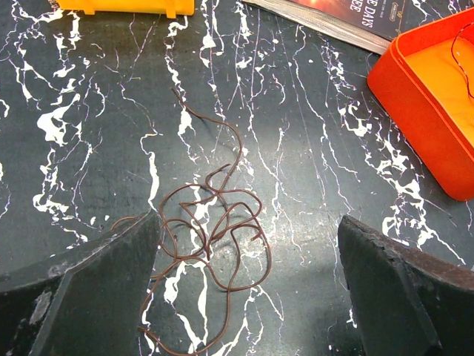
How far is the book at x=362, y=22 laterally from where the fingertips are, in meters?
Right by 0.140 meters
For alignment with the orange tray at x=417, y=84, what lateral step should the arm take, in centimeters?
Right by 16.9 centimeters
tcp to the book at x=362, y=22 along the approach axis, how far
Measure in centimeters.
32.0 centimeters
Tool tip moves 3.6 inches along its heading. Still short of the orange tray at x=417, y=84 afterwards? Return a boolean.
True
